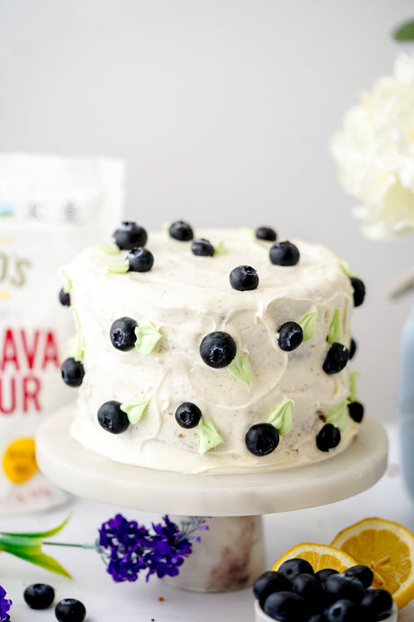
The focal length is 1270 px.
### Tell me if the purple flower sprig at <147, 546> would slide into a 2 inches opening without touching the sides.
Yes.

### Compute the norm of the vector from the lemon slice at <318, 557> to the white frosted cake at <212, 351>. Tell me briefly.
About 5.3 inches.

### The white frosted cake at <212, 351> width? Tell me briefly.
About 6.3 inches.

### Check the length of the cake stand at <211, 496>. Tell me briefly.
around 7.6 inches

